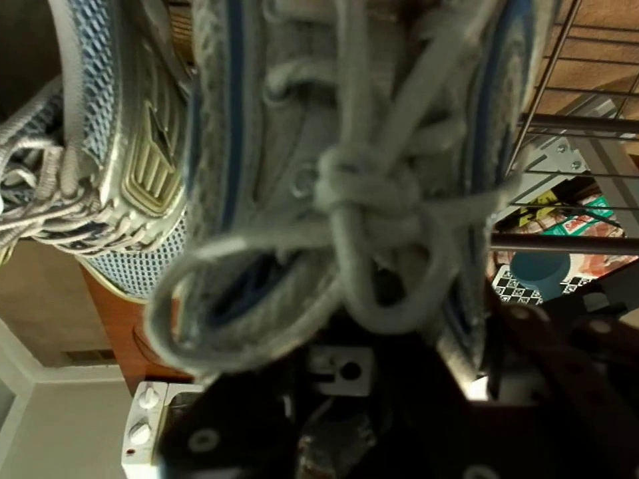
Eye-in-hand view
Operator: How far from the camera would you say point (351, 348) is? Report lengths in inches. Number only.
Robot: 4
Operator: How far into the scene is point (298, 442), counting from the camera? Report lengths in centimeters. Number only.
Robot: 9
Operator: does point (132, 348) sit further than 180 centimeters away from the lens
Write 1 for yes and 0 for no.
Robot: 0
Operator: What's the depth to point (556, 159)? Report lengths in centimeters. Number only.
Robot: 63
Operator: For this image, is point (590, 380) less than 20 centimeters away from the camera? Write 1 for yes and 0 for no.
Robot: 1
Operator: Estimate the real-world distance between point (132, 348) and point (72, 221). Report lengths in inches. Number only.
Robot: 36
